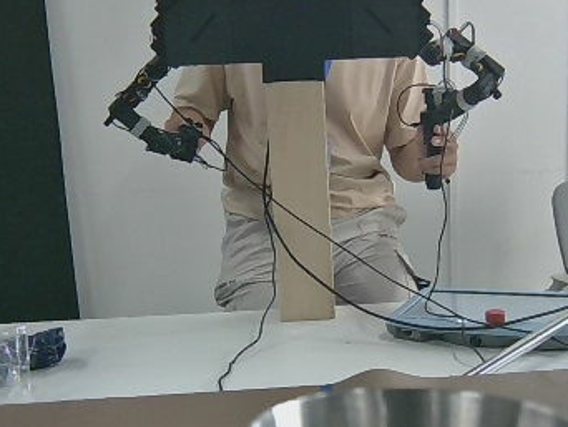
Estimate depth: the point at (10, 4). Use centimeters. 242.9 cm.
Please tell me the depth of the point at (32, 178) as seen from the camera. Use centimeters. 248.3 cm.
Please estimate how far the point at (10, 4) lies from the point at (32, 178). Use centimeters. 51.7 cm.
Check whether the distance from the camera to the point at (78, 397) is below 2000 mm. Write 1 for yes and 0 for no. 1
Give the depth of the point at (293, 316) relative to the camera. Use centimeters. 130.4 cm.
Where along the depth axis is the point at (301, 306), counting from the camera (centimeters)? 129.8 cm.
